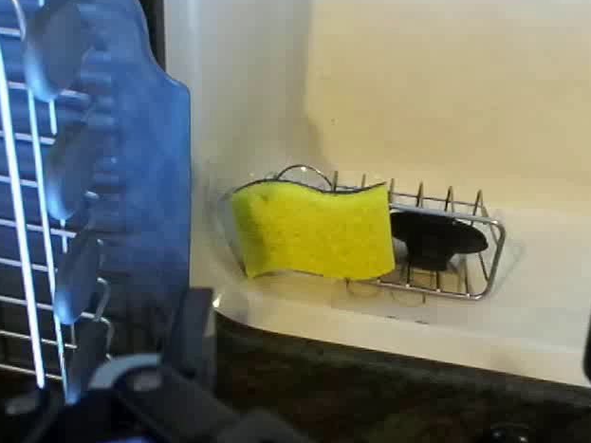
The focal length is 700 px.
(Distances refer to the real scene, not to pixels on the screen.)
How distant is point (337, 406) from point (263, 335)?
7.8cm

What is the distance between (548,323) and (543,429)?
0.086 metres

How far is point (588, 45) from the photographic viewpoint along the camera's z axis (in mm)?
589

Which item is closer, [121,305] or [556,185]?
[121,305]

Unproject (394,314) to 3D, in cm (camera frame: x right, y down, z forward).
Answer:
(7.6, 7.2, 53.7)

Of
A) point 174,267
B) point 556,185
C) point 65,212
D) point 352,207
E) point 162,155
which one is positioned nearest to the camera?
point 65,212

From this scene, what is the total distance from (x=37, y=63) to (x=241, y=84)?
10.70 inches

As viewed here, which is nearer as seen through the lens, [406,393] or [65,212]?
[65,212]

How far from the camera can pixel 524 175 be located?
645mm

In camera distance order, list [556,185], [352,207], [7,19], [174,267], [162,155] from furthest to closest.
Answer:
[556,185] → [352,207] → [174,267] → [162,155] → [7,19]

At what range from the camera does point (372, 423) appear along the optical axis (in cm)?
52.4

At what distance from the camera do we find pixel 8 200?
42.9 centimetres

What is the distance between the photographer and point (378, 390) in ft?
1.666

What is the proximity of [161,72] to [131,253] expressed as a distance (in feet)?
0.400

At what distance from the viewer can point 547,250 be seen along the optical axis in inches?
23.96

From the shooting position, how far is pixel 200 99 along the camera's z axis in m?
0.464

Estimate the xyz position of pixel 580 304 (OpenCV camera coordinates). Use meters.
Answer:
(0.225, 0.066, 0.559)

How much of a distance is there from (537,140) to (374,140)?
14.3cm

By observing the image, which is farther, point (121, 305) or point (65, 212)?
point (121, 305)

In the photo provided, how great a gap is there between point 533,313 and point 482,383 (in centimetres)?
9.1

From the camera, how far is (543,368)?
1.644 ft

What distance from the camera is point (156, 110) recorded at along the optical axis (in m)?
0.401

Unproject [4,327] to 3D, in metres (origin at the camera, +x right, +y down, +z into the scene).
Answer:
(-0.205, 0.075, 0.481)
